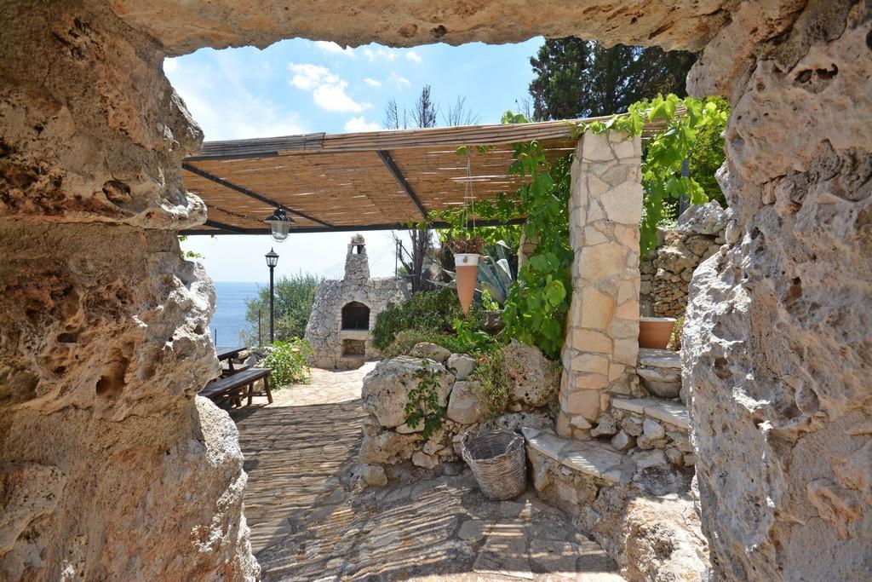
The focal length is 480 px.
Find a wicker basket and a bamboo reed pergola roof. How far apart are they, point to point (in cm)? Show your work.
Wicker basket: pixel (496, 462), depth ≈ 307.5 cm
Bamboo reed pergola roof: pixel (357, 174), depth ≈ 384.0 cm
Offset in the image plane ≈ 226.5 cm
Depth offset = 384.0 - 307.5 = 76.5 cm
Straight-line distance = sqrt(offset in the image plane^2 + depth offset^2) = sqrt(226.5^2 + 76.5^2) = 239.1 cm
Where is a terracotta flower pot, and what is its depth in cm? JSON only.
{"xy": [466, 278], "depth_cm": 355.6}
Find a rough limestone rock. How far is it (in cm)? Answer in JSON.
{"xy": [398, 387], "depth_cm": 391.4}
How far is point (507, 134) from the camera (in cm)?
321.1
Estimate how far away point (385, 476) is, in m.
3.834
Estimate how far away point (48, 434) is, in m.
1.366
